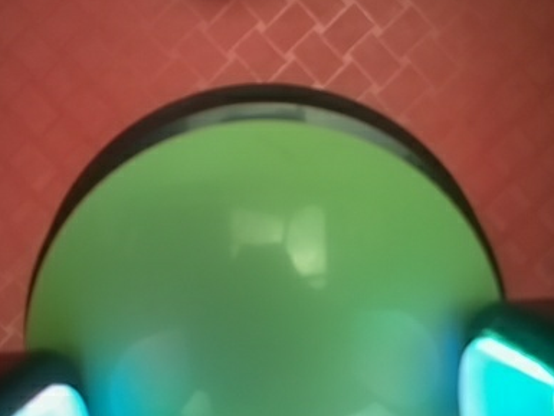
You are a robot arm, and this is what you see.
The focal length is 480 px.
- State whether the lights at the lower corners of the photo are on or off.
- On, glowing
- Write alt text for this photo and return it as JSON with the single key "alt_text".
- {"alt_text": "Close-up of a large, round, shiny green object with a dark rim on a red patterned surface, with glowing cyan light at the lower corners."}
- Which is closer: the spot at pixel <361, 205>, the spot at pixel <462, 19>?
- The spot at pixel <361, 205>.
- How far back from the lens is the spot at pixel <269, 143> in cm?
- Approx. 6.3 centimetres.
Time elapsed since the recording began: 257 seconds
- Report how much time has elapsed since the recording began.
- 257 seconds have elapsed since the recording began.
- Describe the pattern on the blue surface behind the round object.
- The surface is red rather than blue, and it has a pattern of interlocking rectangles or bricks with pale lines.
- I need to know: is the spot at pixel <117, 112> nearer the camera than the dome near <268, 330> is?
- No.
